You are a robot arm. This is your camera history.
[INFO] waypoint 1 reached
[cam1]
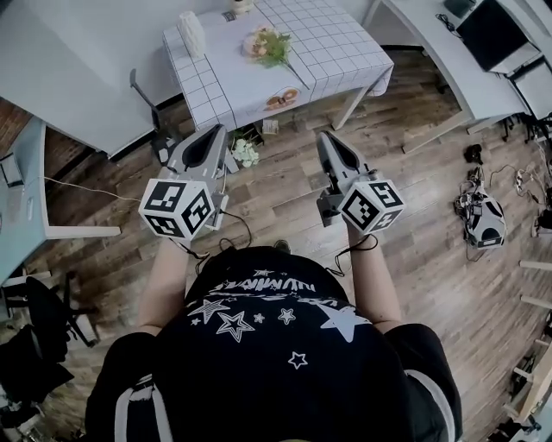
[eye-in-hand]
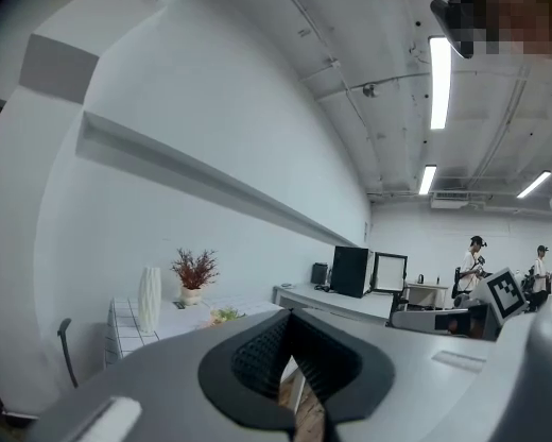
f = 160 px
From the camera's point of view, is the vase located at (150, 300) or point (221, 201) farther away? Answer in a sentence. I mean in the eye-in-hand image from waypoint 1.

In terms of distance to the camera, between point (221, 201) and the vase located at (150, 300) the larger belongs to point (221, 201).

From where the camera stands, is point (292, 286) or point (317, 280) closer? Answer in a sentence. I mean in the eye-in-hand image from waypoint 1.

Checking point (292, 286) against point (317, 280), the one with less depth is point (292, 286).

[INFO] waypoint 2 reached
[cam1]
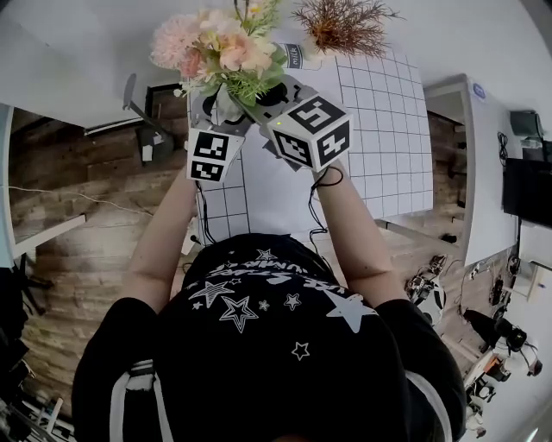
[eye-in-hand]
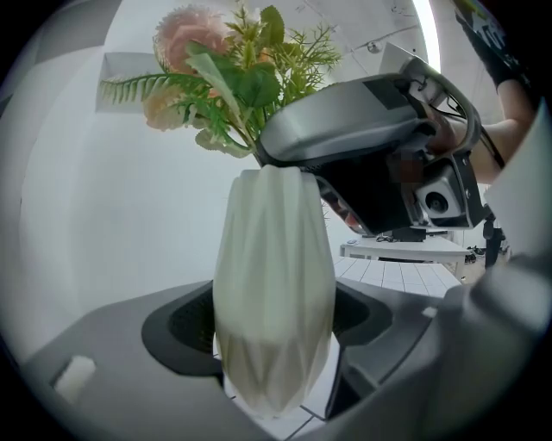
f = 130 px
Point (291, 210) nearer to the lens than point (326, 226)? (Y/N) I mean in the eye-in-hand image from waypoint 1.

Y

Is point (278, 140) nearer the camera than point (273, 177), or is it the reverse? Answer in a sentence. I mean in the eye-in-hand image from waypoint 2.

Measured from the camera, the closer of point (278, 140) and point (273, 177) is point (278, 140).

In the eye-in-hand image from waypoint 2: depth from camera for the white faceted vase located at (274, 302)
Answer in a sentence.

Measured from the camera, the white faceted vase located at (274, 302) is 0.07 m away.

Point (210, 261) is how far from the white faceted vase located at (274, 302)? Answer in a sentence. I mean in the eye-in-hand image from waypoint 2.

Going straight from the white faceted vase located at (274, 302) to point (210, 261) covers 0.43 m.

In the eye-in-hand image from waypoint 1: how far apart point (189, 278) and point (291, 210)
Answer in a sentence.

The segment joining point (189, 278) and point (291, 210) has a length of 1.01 m.

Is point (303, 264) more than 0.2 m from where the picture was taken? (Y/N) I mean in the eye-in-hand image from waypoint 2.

N

